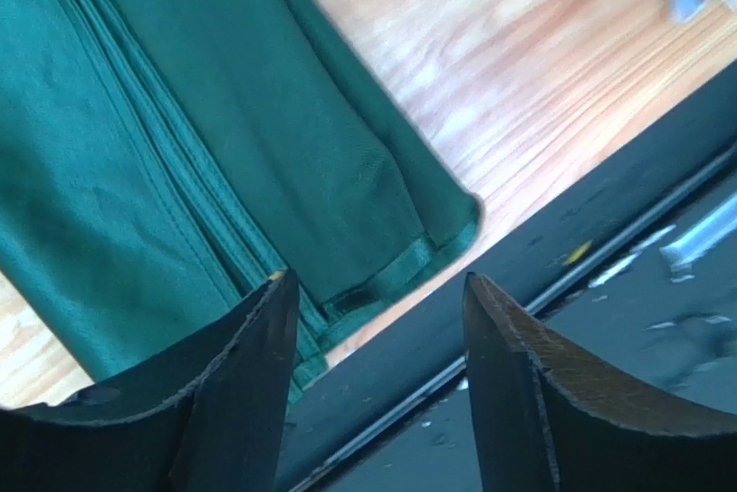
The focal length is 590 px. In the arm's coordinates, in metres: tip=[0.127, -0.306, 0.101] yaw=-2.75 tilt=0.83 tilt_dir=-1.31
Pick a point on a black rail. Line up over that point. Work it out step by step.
Black rail: at (628, 231)
Going straight down, the gripper lands at: (351, 249)
Offset right in the picture: about 0.122 m
Offset up in the picture: about 0.007 m
Picture right, in the arm's axes = (cos(yaw), sin(yaw)) = (cos(-2.75), sin(-2.75)) = (-0.924, -0.382)
Picture up, in the arm's axes = (-sin(yaw), cos(yaw)) = (0.382, -0.924)
Move = offset right * picture right + offset up * picture up = 0.122 * (-0.924, -0.382) + 0.007 * (0.382, -0.924) = (-0.110, -0.053) m
New position = tip + move = (0.127, -0.306) + (-0.110, -0.053) = (0.017, -0.359) m
Length of the move = sqrt((-0.110)^2 + (-0.053)^2) = 0.122 m
Lined up before the move (within 0.02 m)? 0.122 >= 0.02, so no
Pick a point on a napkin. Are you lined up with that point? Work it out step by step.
Napkin: at (109, 114)
Going straight down, the gripper lands at: (351, 249)
Offset right in the picture: about -0.093 m
Offset up in the picture: about 0.052 m
Picture right, in the arm's axes = (cos(yaw), sin(yaw)) = (cos(-2.75), sin(-2.75)) = (-0.924, -0.382)
Picture up, in the arm's axes = (-sin(yaw), cos(yaw)) = (0.382, -0.924)
Move = offset right * picture right + offset up * picture up = -0.093 * (-0.924, -0.382) + 0.052 * (0.382, -0.924) = (0.106, -0.013) m
New position = tip + move = (0.127, -0.306) + (0.106, -0.013) = (0.233, -0.319) m
Length of the move = sqrt(0.106^2 + (-0.013)^2) = 0.107 m
Lined up (within 0.02 m)? 0.107 >= 0.02, so no
